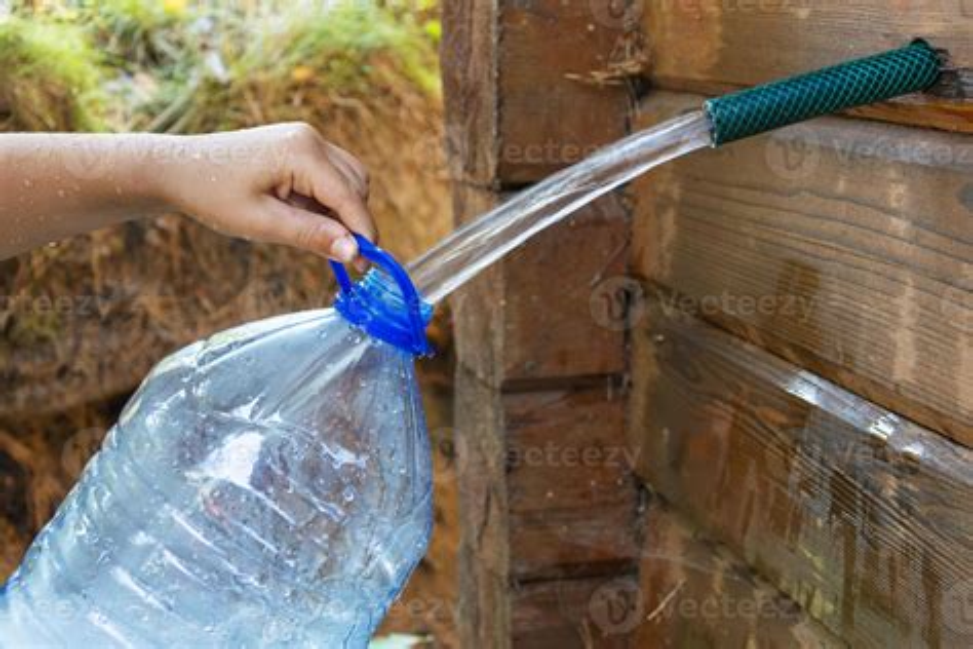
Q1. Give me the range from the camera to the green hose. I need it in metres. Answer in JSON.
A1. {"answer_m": 1.090}

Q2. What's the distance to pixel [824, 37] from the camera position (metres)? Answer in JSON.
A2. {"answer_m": 1.174}

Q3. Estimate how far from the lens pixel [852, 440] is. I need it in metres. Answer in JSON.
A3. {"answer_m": 1.177}

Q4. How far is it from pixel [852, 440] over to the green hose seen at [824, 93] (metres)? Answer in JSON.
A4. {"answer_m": 0.203}

